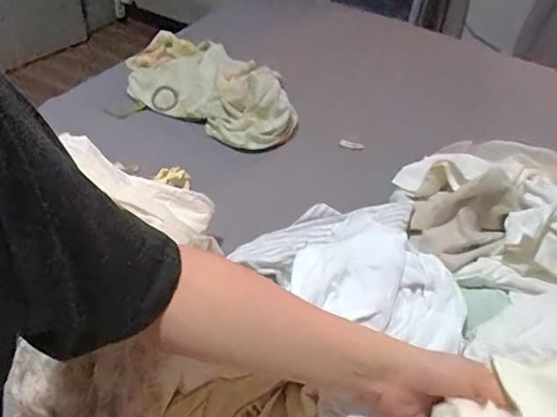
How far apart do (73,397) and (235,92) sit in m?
0.691

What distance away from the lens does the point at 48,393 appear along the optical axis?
1.641 ft

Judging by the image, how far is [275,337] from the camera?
0.429m

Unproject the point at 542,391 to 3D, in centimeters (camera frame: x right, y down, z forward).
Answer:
(20.5, 14.2, 37.8)

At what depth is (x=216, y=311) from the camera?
16.87 inches

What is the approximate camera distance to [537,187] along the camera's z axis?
575mm

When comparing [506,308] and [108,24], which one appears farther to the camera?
[108,24]

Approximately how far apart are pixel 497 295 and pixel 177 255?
0.339 meters

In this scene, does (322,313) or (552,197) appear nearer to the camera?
(322,313)

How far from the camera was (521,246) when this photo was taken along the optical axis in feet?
1.680

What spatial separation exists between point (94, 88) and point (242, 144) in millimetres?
341

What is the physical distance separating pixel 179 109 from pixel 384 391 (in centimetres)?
75.6

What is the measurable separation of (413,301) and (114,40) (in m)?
2.170

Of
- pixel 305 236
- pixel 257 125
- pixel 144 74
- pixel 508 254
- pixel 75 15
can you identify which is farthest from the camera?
pixel 75 15

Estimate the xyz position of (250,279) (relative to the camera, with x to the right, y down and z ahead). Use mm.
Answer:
(-24, 62, 435)

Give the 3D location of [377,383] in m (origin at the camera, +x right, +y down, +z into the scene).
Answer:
(0.086, 0.151, 0.422)

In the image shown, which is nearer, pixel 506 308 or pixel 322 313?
pixel 322 313

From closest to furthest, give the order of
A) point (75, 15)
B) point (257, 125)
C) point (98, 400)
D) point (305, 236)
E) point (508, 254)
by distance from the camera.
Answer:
point (98, 400) → point (508, 254) → point (305, 236) → point (257, 125) → point (75, 15)

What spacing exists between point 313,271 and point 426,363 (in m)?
0.151

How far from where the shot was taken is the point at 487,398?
388mm

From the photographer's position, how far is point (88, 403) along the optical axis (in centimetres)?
48.1

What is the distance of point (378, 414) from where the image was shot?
0.456m

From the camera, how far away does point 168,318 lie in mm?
428
